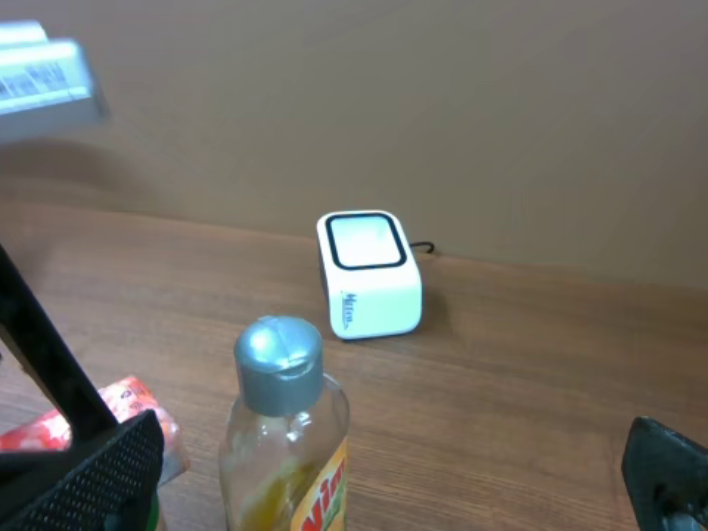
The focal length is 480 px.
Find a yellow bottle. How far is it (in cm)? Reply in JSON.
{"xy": [282, 452], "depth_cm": 17.5}
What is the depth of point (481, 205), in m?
0.606
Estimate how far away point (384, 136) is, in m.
0.599
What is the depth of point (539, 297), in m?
0.550
